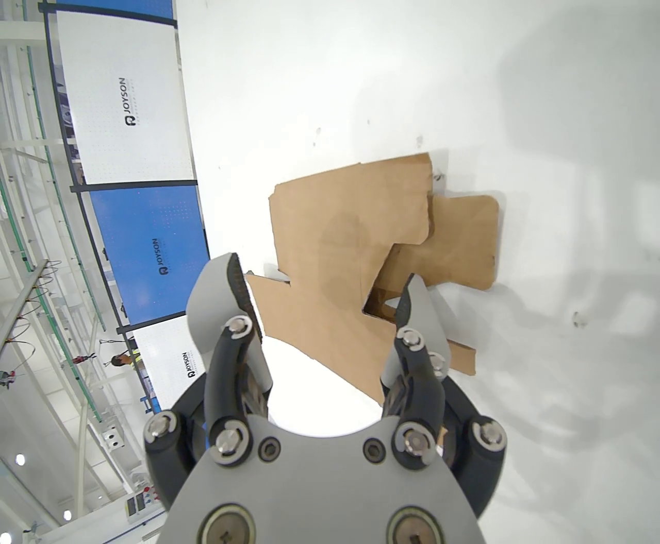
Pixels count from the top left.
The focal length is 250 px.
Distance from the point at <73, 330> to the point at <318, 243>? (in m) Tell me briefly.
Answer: I get 5.66 meters.
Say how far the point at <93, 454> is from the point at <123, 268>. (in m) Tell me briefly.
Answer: About 3.93 meters apart.
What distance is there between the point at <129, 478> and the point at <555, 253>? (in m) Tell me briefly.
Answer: I'd say 6.05 meters.
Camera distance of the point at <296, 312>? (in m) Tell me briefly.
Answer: The depth is 0.21 meters.
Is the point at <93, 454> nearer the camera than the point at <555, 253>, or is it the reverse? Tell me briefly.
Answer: The point at <555, 253> sits closer.
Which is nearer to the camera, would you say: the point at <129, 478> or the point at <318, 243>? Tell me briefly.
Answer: Should be the point at <318, 243>.
